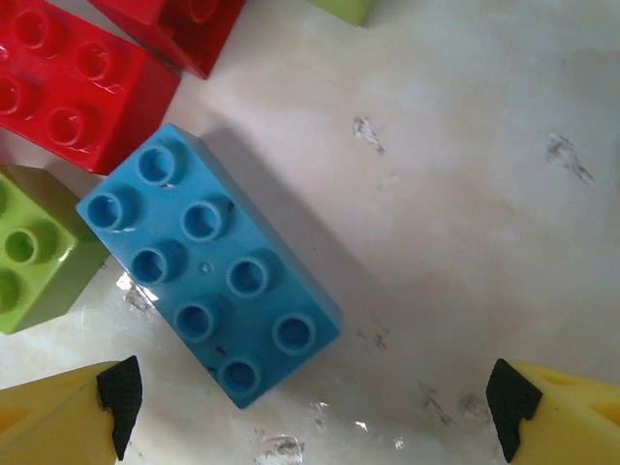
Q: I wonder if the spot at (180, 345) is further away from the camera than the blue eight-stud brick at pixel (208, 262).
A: Yep.
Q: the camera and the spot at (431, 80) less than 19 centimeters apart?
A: Yep.
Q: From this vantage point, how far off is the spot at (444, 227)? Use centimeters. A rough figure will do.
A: 10 centimeters.
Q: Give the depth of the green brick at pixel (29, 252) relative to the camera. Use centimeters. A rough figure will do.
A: 10 centimeters.
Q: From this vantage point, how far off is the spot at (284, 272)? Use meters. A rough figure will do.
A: 0.09 meters.
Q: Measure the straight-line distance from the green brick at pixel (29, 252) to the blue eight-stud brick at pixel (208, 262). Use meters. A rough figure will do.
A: 0.05 meters.
